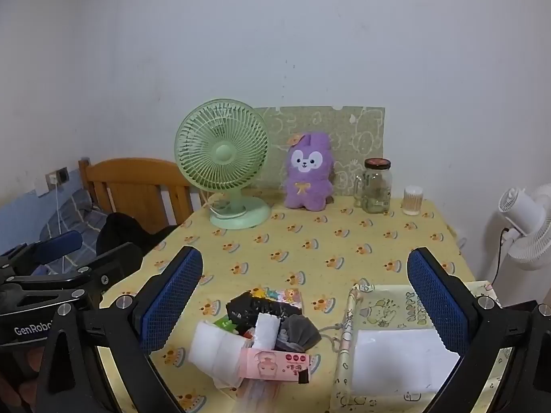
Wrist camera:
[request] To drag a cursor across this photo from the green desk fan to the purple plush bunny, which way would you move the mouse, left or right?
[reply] Right
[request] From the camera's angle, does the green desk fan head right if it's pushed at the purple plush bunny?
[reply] Yes
